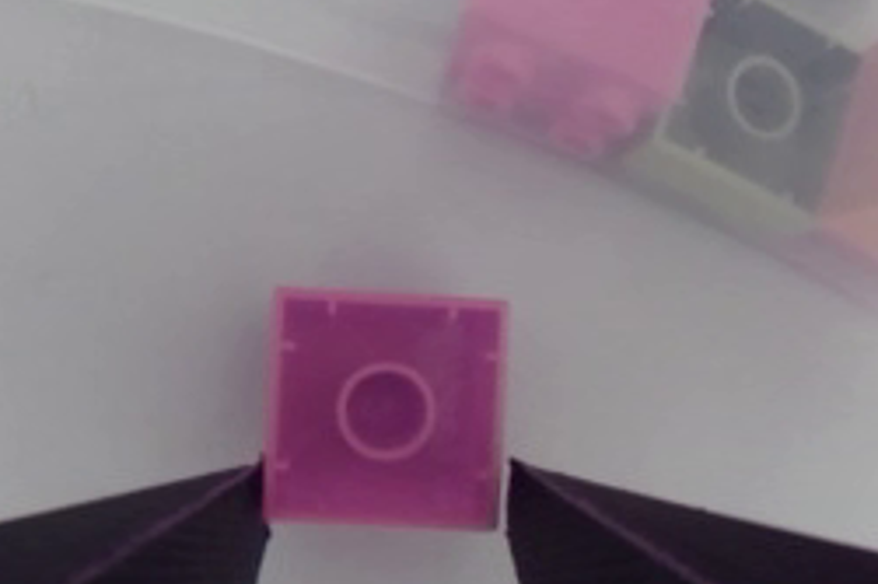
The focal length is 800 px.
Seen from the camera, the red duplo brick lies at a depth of 12.7 centimeters.
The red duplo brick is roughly 3.8 centimeters across.
